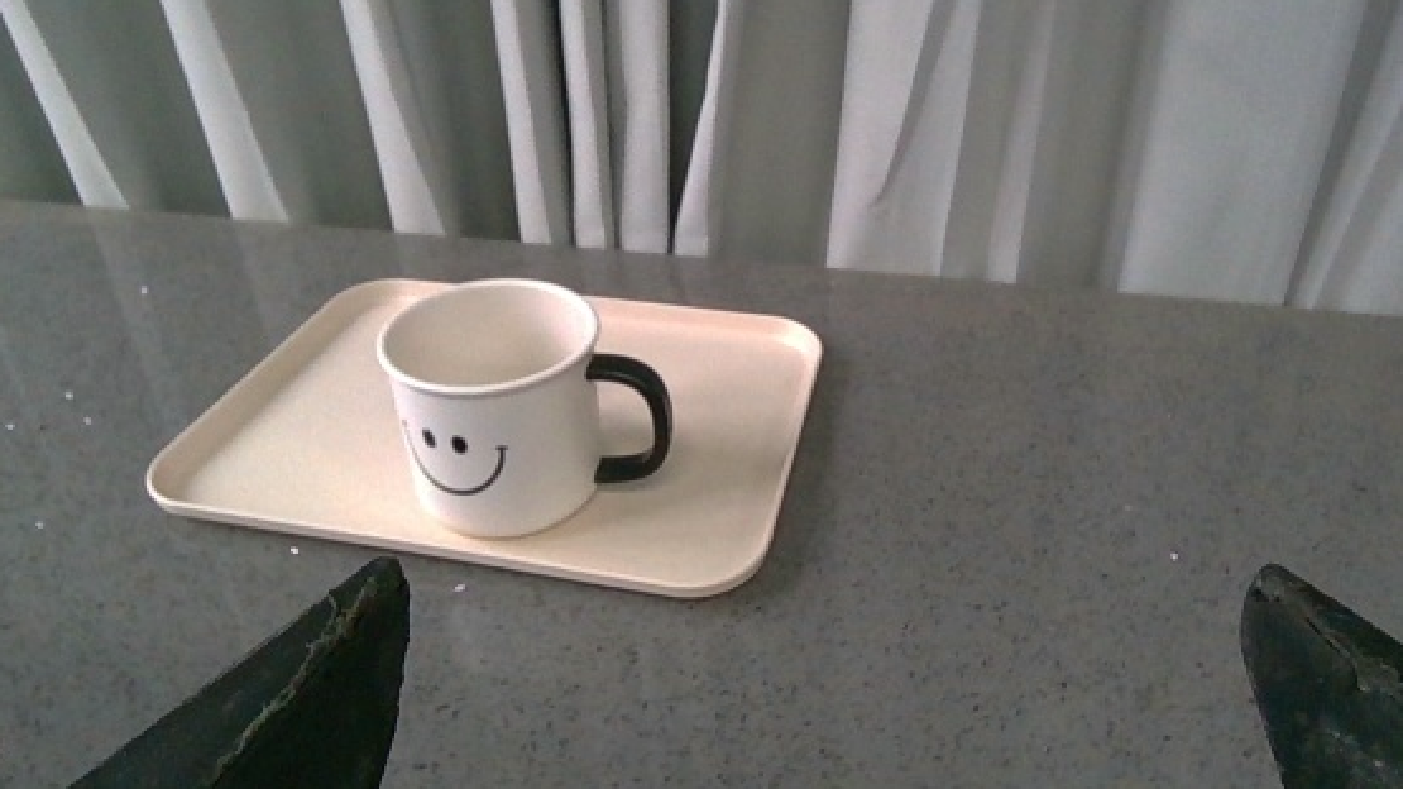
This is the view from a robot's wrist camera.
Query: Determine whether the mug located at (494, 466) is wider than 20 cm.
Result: No
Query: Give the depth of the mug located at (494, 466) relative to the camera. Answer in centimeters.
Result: 42.2 cm
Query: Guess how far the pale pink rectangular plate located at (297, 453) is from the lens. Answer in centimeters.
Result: 50.9 cm
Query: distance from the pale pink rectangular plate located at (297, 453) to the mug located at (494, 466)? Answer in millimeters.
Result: 150 mm
